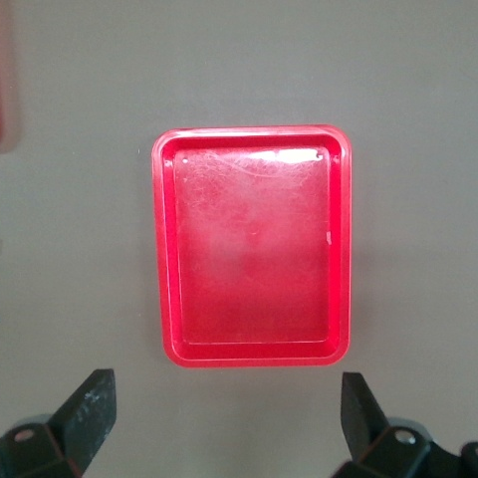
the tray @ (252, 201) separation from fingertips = 0.401 m
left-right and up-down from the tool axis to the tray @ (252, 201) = 0.006 m right, then 0.070 m up
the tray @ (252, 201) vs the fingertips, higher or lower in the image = higher
